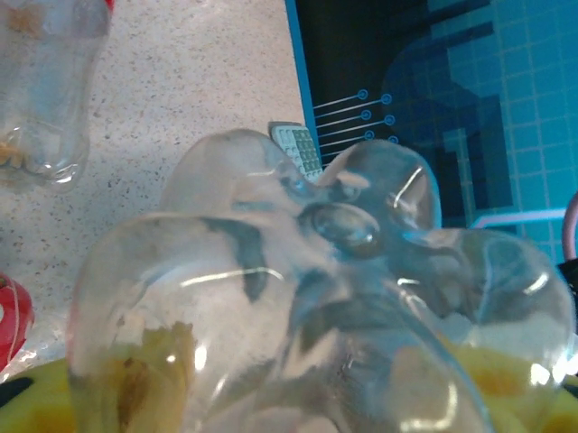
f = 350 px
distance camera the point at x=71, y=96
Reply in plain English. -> The range from the camera to the point at x=71, y=96 is 9.7 in.
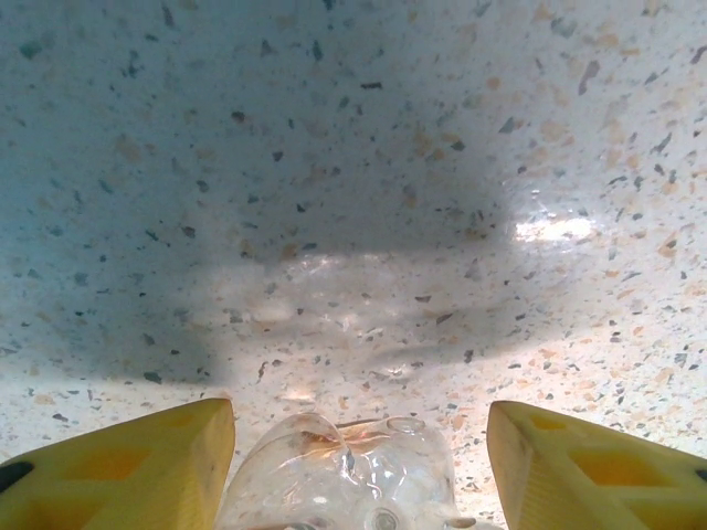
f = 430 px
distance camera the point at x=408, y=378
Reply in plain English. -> The range from the camera to the point at x=408, y=378 is 4.1 in.
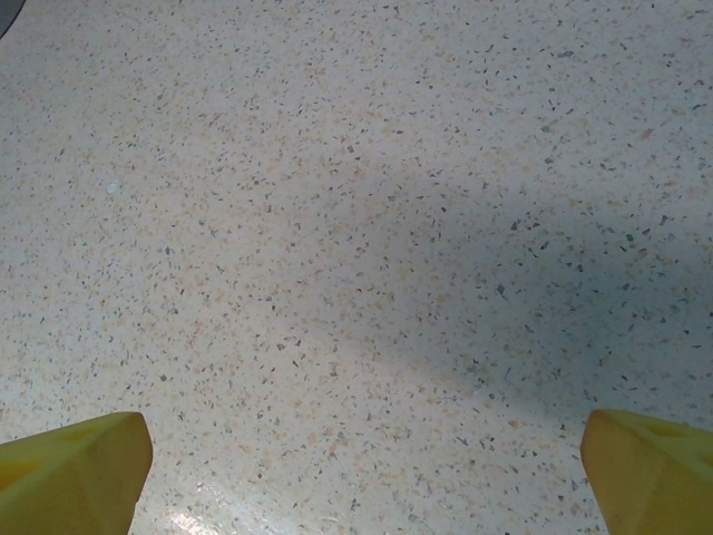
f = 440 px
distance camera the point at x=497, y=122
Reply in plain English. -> The range from the camera to the point at x=497, y=122 is 8.7 in.
